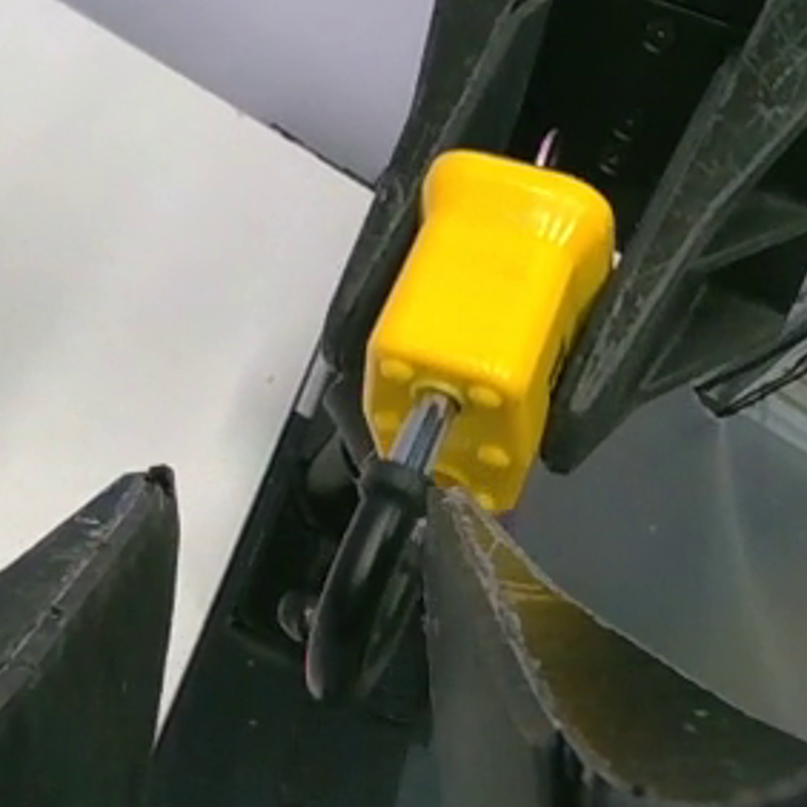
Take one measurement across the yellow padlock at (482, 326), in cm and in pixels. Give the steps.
True span ≈ 2.5 cm
Edge pixels: (391, 295), (564, 354)
Apparent span = √((564 − 391)² + (354 − 295)²) = 183 px
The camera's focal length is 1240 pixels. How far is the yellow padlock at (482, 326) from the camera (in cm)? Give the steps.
Distance from the camera = focal length × true span / apparent span = 1240 × 2.5 / 183 = 16.9 cm
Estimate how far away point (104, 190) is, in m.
0.766
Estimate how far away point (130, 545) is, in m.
0.121
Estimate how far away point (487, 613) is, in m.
0.100
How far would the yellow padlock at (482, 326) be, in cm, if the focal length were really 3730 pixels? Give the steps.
Distance from the camera = focal length × true span / apparent span = 3730 × 2.5 / 183 = 51.0 cm
